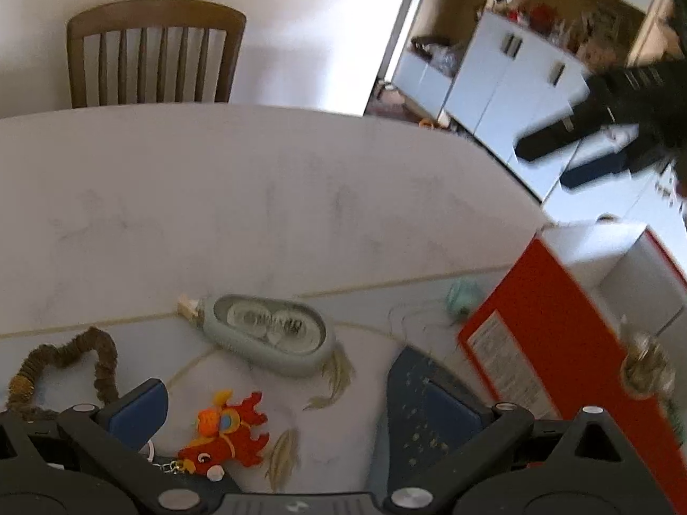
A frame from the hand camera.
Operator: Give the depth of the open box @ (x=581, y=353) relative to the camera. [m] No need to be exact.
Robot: 0.19 m.
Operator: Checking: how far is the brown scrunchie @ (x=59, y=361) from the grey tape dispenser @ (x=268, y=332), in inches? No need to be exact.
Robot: 5 in.
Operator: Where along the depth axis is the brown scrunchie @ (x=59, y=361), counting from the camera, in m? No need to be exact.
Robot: 0.20 m.
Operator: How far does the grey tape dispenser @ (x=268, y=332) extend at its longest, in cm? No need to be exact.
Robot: 8 cm.
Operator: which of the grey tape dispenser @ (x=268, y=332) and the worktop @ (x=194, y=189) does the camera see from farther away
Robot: The worktop.
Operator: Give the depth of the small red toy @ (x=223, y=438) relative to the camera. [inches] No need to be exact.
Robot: 7 in.
